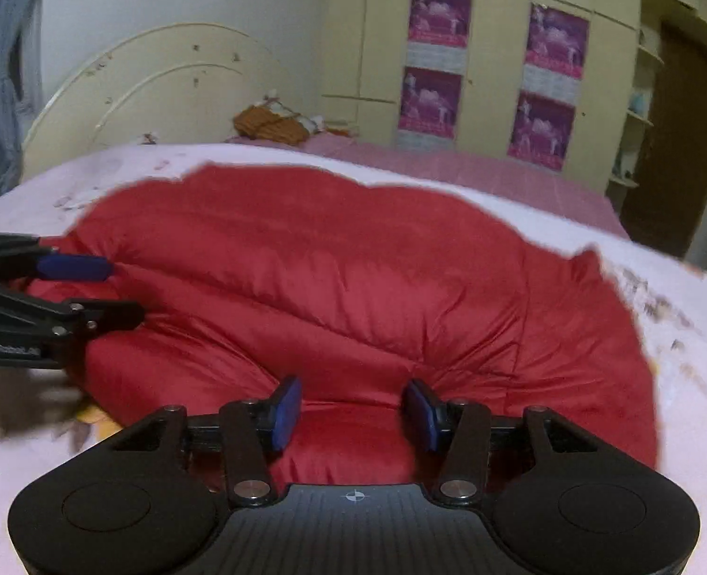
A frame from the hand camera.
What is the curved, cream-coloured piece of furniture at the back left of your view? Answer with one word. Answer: Headboard
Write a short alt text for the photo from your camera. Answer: Black grippers at a puffy red quilted item on a bed in a bedroom.
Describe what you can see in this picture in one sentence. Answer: A puffy red quilted item lies on a bed with pale bedding, with black gripper parts in front of it and a curved headboard and cupboards behind.
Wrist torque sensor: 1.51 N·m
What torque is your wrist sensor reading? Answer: My wrist torque sensor reads 1.51 N·m.
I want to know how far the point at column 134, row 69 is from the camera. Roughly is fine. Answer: approximately 0.9 meters
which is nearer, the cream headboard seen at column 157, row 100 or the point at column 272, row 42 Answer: the cream headboard seen at column 157, row 100
